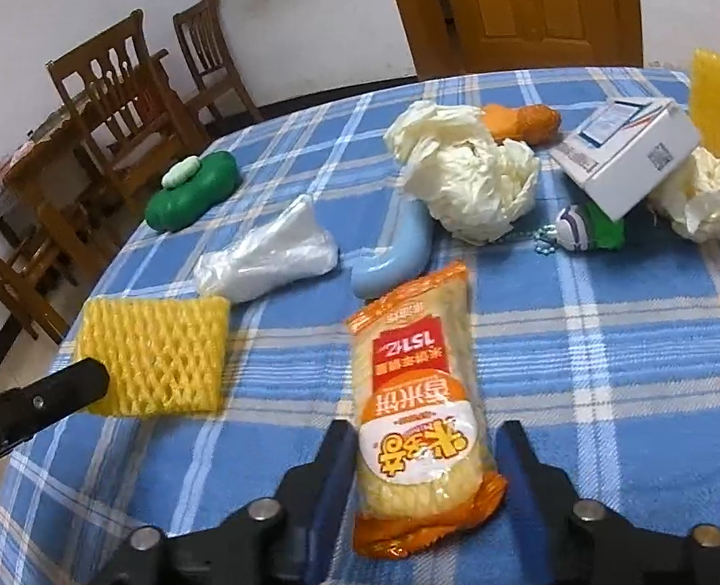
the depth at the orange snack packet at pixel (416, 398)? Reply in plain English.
It's 11.8 cm away.
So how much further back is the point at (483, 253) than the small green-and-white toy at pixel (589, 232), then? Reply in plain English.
3.2 cm farther.
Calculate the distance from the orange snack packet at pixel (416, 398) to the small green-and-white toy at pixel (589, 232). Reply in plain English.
Roughly 9.8 cm in a straight line.
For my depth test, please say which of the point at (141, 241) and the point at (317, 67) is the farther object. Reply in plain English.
The point at (317, 67) is deeper.
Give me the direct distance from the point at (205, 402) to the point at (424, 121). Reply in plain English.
The distance is about 15.0 cm.
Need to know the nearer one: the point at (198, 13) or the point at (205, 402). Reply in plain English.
The point at (205, 402), it seems.
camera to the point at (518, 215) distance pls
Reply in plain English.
Roughly 17.0 cm from the viewpoint.
